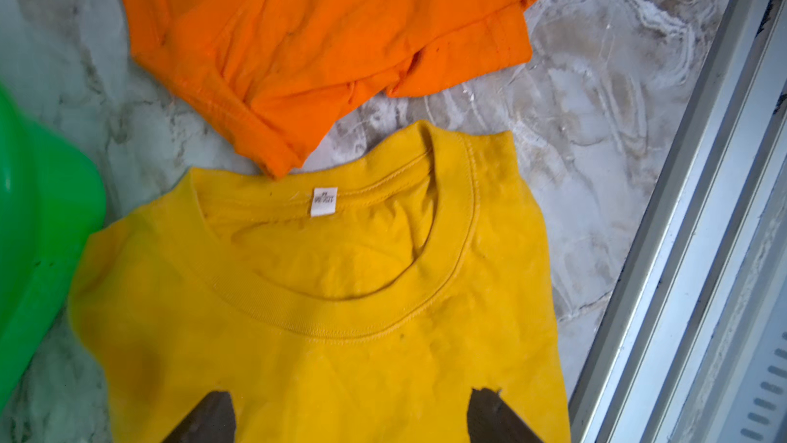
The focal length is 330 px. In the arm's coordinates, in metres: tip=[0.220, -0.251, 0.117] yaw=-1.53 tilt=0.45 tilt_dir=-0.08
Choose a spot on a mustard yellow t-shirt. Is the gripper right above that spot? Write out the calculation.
Mustard yellow t-shirt: pixel (347, 323)
Going straight down, the gripper lands at: (347, 310)
Error right in the picture ≈ 0.001 m
Error up in the picture ≈ -0.007 m
Picture right, in the arm's axes = (cos(yaw), sin(yaw)) = (cos(-1.53), sin(-1.53)) = (0.041, -0.999)
Picture up, in the arm's axes = (-sin(yaw), cos(yaw)) = (0.999, 0.041)
Move = error right × picture right + error up × picture up = 0.001 × (0.041, -0.999) + (-0.007) × (0.999, 0.041) = (-0.007, -0.001) m
Target = tip + move = (0.220, -0.251) + (-0.007, -0.001) = (0.213, -0.252) m
Distance to move = √((-0.007)² + (-0.001)²) = 0.007 m
Lined up (within 0.02 m)? 0.007 < 0.02, so yes
